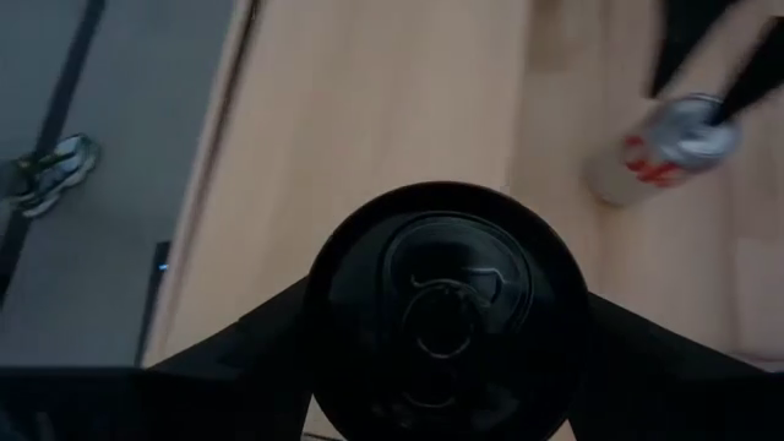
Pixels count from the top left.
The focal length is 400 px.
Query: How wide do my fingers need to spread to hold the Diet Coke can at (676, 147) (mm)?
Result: roughly 58 mm
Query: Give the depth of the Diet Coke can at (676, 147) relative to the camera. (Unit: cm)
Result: roughly 29.7 cm
